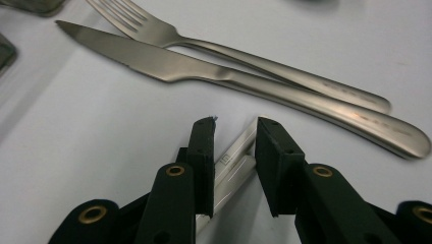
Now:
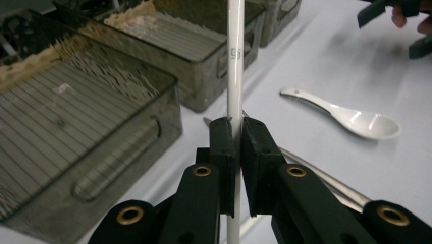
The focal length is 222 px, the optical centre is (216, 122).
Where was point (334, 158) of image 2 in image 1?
[278, 37]
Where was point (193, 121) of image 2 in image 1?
[39, 30]
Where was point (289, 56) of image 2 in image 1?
out of view
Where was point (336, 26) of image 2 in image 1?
out of view
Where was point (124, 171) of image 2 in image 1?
out of view
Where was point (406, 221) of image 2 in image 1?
on the gripper
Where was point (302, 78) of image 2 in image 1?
out of view
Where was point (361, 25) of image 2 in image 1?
out of view
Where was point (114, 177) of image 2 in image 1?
out of view
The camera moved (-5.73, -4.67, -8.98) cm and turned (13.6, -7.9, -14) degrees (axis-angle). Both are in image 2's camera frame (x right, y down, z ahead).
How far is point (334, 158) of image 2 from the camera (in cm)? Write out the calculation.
Same point in image 1: (278, 37)
Lens distortion: small
With the camera's turn undone = (278, 37) rotated by (-13.6, 7.9, 14) degrees = (321, 111)
Disparity in y = 111 − 158 = -47 px
Pixels from centre = 111 − 122 = -11 px
Depth = (focal length × move down − pixels from centre × move ahead) ÷ disparity = (222 × (-4.67) − (-11) × (-8.98)) ÷ (-47) = (-1036.74 − 98.78) ÷ (-47) = -1135.52 ÷ (-47) = 24.2 cm
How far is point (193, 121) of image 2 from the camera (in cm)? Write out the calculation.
Same point in image 1: (39, 30)
Lens distortion: small
With the camera's turn undone = (39, 30) rotated by (-13.6, 7.9, 14) degrees = (112, 62)
Disparity in x = 112 − 193 = -81 px
Pixels from centre = 112 − 216 = -104 px
Depth = (focal length × move right − pixels from centre × move ahead) ÷ disparity = (222 × (-5.73) − (-104) × (-8.98)) ÷ (-81) = (-1272.06 − 933.92) ÷ (-81) = -2205.98 ÷ (-81) = 27.2 cm
